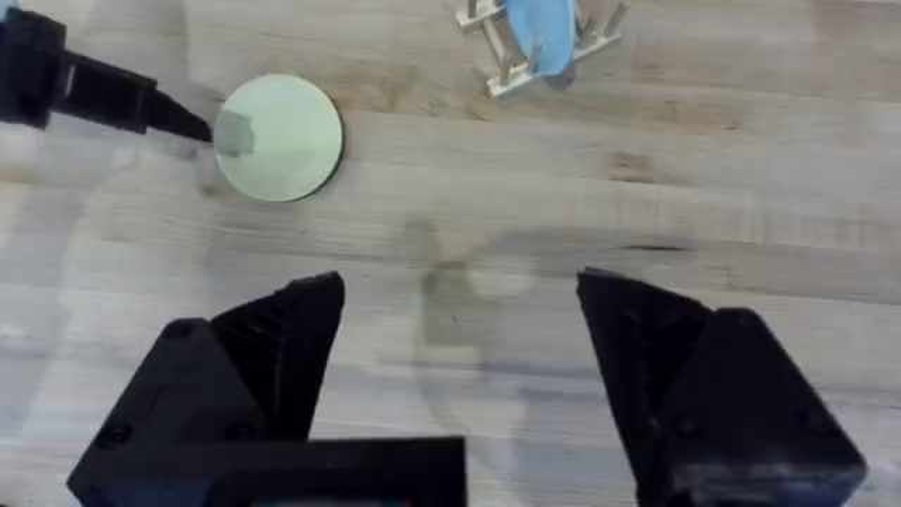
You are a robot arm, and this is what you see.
The breadth of the pale cream-yellow plate is about 11.6 cm.
In the real scene, the pale cream-yellow plate near (279, 137) and the wooden dish rack near (506, 83) are separated by 20.9 cm, point to point.
